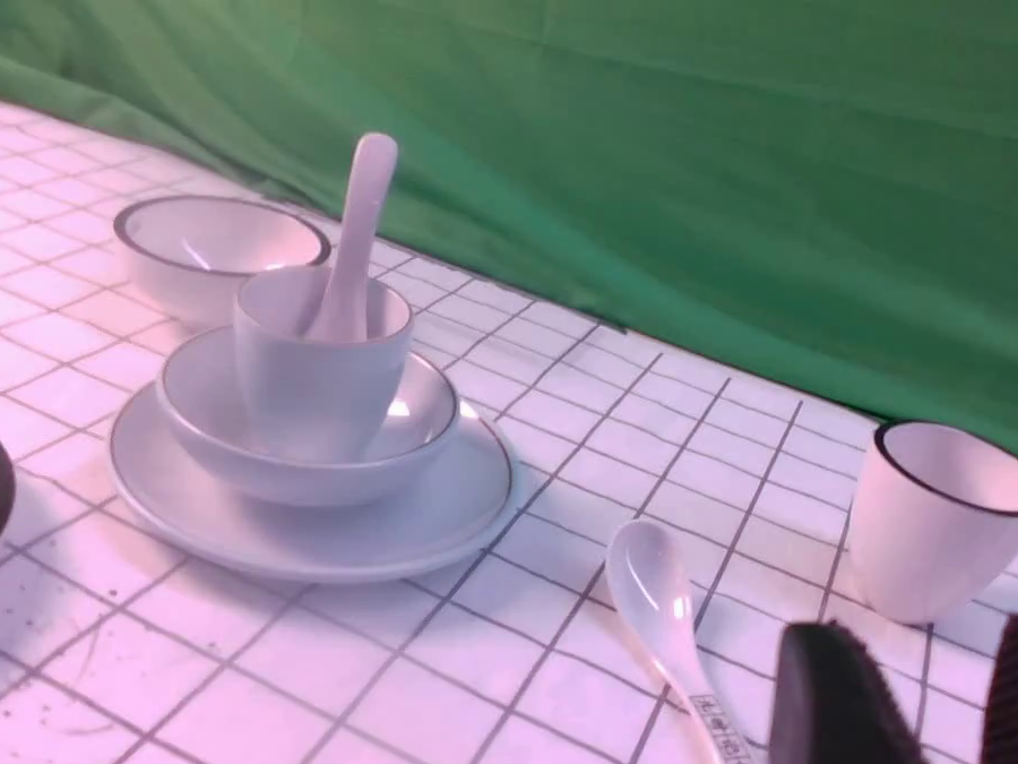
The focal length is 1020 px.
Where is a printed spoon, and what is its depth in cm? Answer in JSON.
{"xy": [667, 624], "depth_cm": 43.2}
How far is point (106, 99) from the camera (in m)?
0.810
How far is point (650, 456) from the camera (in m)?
0.568
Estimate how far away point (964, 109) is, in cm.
58.9
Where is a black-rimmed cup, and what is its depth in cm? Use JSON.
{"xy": [943, 521], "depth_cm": 43.4}
